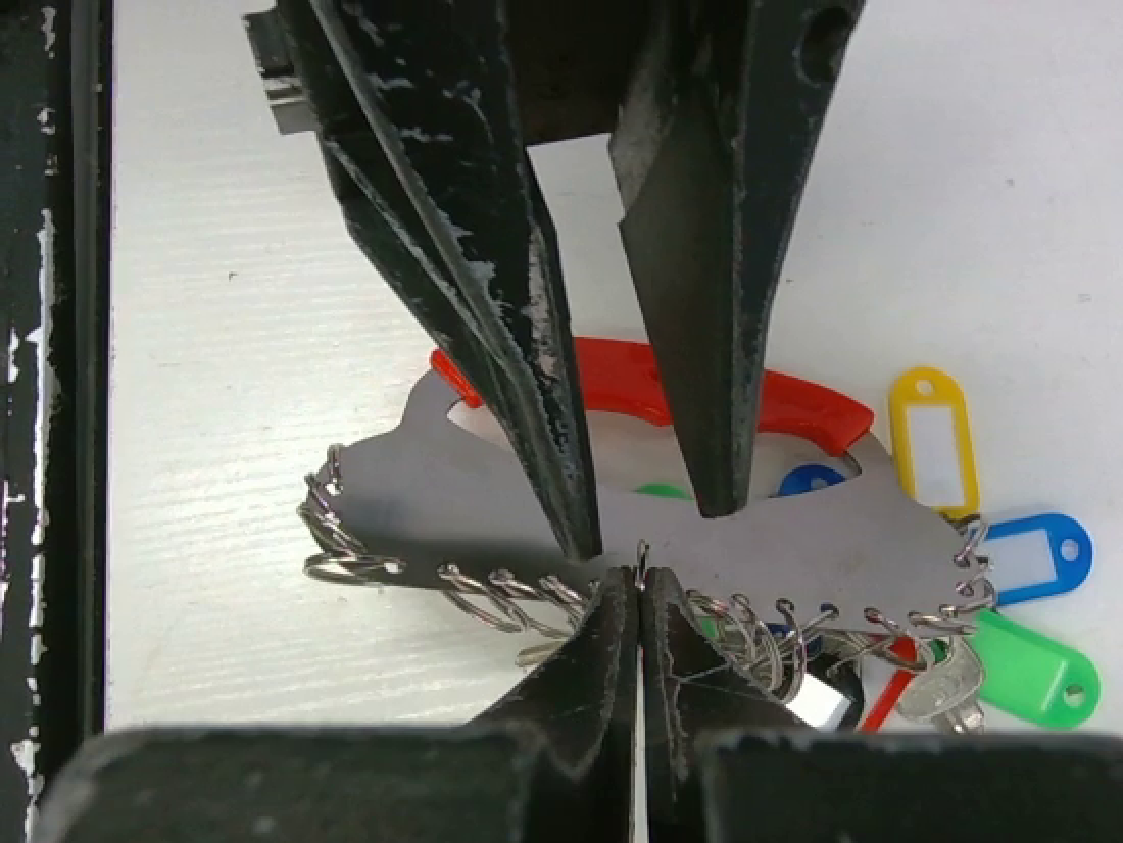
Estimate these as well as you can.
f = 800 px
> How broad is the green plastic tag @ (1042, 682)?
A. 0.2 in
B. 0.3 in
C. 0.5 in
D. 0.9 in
D.
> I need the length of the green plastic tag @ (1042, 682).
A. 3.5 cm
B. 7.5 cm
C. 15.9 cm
A.
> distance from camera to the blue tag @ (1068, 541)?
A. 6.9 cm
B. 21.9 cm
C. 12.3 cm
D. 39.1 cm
B.
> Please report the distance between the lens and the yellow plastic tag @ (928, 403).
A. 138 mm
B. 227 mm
B.
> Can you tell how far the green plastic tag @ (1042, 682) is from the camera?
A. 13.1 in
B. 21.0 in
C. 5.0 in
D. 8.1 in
D.
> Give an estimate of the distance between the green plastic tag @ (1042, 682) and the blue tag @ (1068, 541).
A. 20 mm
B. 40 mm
B.
